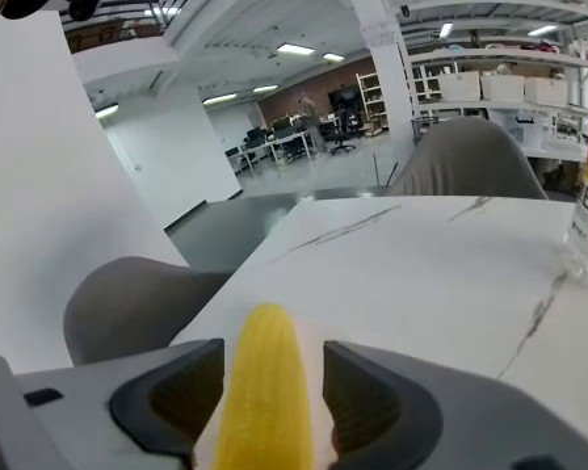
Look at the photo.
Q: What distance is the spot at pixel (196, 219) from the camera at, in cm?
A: 339.2 centimeters
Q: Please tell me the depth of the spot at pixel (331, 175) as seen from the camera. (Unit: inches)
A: 129.5 inches
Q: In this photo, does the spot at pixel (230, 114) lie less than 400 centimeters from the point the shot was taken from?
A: nope
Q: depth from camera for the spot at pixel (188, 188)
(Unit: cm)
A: 347.4 centimeters
